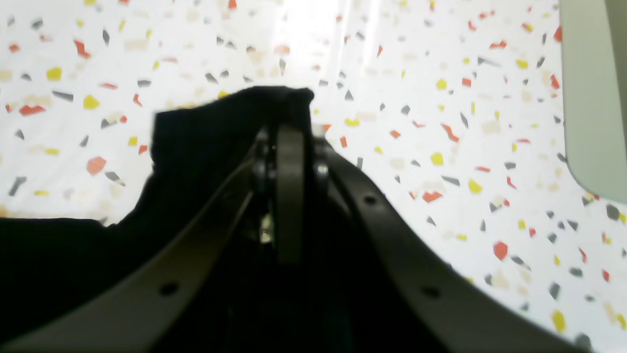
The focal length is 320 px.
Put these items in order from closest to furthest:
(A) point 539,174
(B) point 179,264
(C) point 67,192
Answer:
(B) point 179,264, (C) point 67,192, (A) point 539,174

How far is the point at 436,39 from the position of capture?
30.9 centimetres

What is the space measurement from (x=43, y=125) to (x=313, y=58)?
0.704 ft

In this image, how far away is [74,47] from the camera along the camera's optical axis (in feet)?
0.81

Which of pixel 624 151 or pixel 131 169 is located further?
pixel 624 151

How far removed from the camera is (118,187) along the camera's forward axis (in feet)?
0.73

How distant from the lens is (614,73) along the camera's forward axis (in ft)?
1.09

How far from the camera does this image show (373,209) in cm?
8.0

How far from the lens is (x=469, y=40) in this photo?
1.034 ft

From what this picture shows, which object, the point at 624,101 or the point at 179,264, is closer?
the point at 179,264

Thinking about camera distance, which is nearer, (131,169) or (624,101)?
(131,169)

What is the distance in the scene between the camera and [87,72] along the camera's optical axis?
0.795ft

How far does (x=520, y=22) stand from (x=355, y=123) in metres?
0.22

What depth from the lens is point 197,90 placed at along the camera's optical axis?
0.25m

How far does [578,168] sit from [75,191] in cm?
40.3

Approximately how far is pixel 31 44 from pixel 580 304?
468 millimetres

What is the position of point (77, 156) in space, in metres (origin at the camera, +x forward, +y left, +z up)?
(0.223, 0.169, 0.014)

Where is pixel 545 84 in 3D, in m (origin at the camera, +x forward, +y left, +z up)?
(0.314, -0.218, 0.086)

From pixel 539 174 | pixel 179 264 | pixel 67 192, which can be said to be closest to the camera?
pixel 179 264

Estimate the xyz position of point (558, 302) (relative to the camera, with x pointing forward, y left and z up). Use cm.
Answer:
(25.0, -18.3, -9.4)

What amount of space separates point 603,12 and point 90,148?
0.52m

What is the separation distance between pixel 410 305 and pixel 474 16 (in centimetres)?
35.5

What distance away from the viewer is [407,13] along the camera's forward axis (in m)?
0.31
